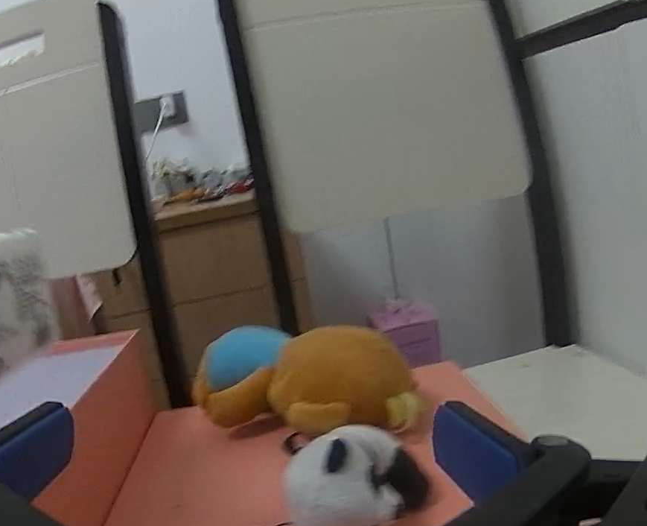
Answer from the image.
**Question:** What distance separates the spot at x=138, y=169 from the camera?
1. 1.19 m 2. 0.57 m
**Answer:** 2

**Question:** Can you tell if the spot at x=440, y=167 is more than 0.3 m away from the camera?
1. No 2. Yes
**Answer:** 2

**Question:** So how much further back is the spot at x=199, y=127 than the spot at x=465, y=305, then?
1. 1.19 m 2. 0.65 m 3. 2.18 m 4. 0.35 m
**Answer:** 4

